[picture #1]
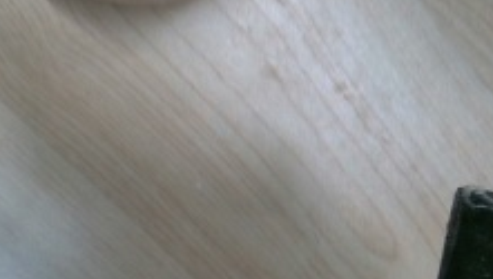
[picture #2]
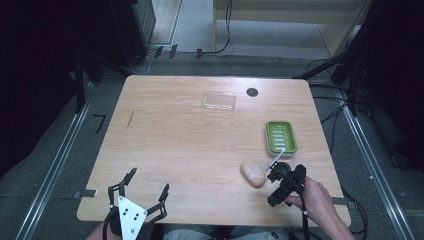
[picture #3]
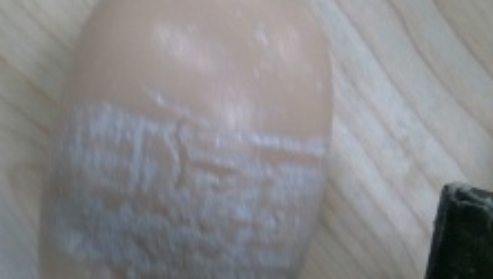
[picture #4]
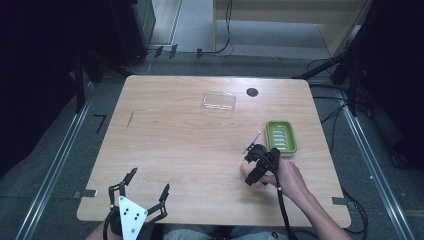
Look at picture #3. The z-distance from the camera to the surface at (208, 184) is 81 millimeters.
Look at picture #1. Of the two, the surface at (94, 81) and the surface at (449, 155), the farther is the surface at (449, 155).
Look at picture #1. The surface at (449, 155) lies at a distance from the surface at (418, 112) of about 15 millimeters.
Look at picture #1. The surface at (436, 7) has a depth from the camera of 133 millimeters.
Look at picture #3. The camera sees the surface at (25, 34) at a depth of 109 millimeters.
